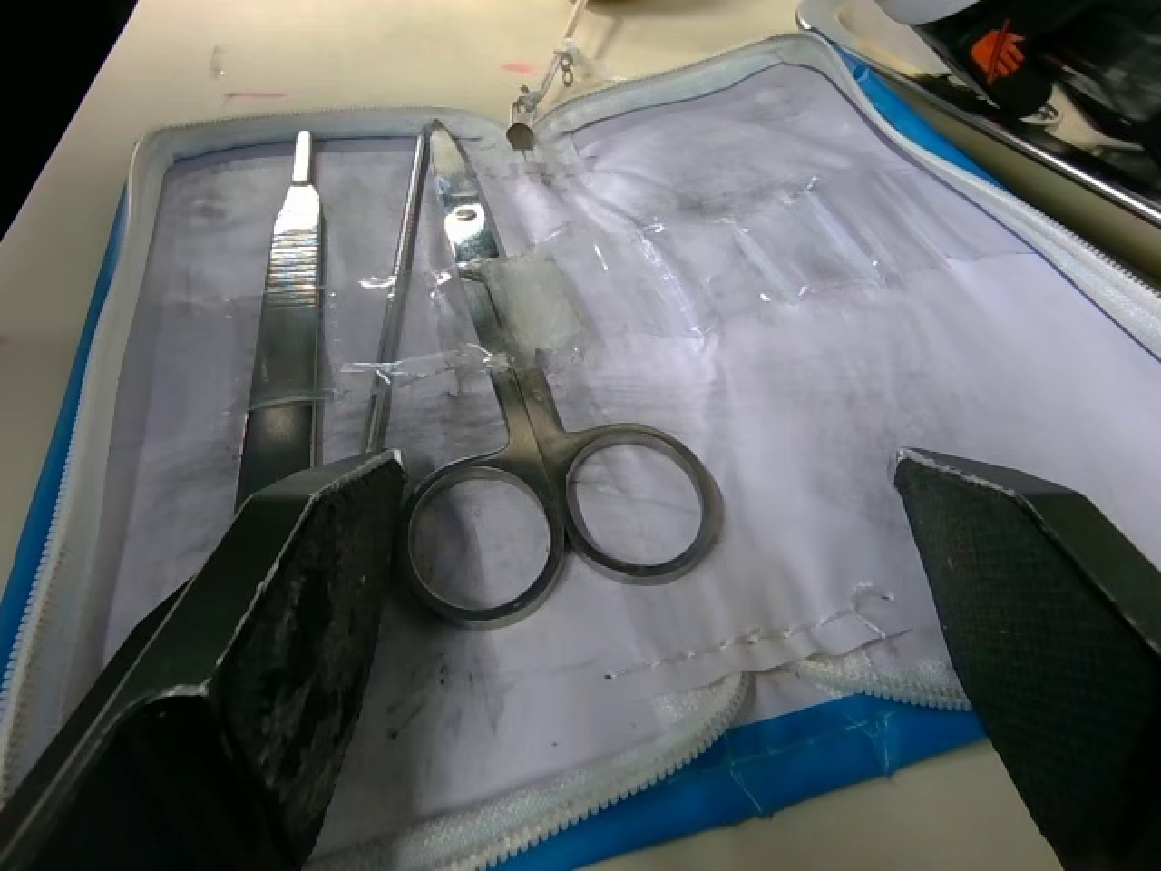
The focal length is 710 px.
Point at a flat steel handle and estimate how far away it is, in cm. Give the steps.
Position in the image: (283, 325)
Opposite edges: (260, 315), (321, 323)
Size in the image = √((321 − 260)² + (323 − 315)²) = 62 px
Physical size ≈ 1.0 cm
Distance from the camera = focal length × physical size ÷ size in the image = 710 × 1.0 ÷ 62 = 11.5 cm
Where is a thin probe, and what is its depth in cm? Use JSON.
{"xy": [400, 291], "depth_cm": 12.5}
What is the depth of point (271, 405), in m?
0.107
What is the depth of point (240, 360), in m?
0.113
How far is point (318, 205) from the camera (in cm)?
14.2
